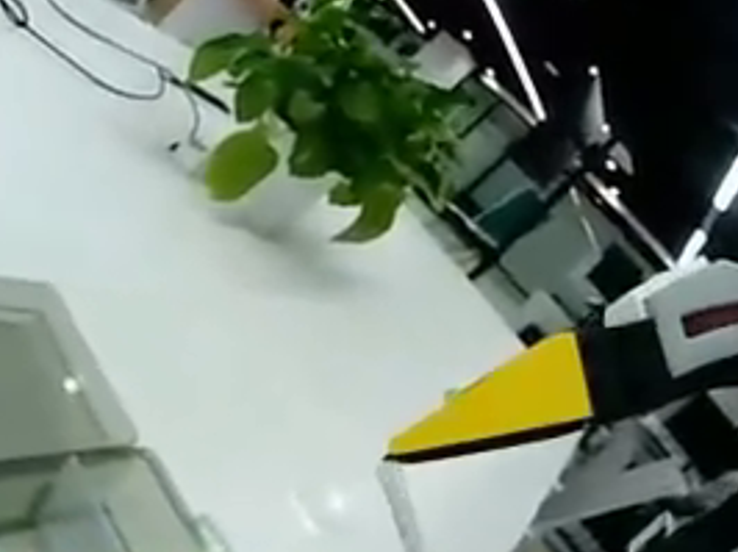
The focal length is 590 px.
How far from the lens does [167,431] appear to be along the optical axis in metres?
0.35

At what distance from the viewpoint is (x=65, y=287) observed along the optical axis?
14.46 inches

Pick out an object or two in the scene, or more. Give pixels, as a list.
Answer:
- divider (400,531)

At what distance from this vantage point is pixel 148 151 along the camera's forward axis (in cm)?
64.9

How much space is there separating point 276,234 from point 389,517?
1.393 ft

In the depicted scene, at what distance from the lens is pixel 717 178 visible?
4.53 m

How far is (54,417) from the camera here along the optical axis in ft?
0.82

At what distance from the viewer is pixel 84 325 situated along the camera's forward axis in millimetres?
357

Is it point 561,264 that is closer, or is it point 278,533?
point 278,533

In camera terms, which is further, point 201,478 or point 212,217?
point 212,217

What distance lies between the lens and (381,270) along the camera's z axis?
1.08 metres

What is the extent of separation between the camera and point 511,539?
24.20 inches

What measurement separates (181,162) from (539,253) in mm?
5151

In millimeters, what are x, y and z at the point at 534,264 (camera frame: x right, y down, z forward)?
(1591, -121, 5511)

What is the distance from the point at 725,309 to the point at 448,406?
0.08m

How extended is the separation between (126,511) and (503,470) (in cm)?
62.7

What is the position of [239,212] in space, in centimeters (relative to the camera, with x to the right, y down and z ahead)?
(-15.7, -7.9, 69.8)

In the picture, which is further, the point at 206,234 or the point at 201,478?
the point at 206,234
